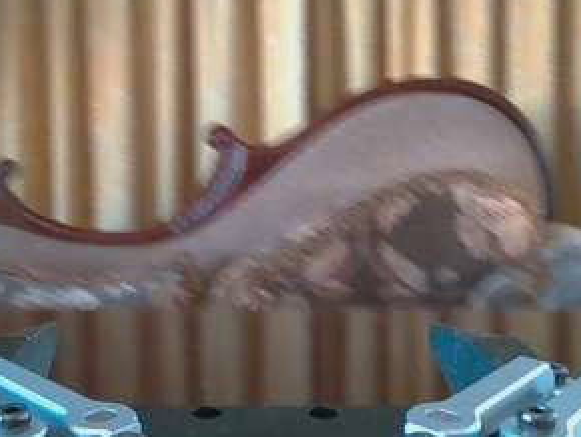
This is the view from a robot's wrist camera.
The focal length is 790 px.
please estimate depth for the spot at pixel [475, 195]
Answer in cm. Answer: 171.3 centimetres
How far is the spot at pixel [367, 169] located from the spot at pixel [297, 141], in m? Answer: 0.199 metres
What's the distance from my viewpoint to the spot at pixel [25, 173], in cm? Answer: 247.6 centimetres
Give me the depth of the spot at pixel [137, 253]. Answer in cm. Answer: 191.8 centimetres
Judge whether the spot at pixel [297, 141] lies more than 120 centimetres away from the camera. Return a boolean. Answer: True
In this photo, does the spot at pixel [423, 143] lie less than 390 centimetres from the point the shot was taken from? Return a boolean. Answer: True
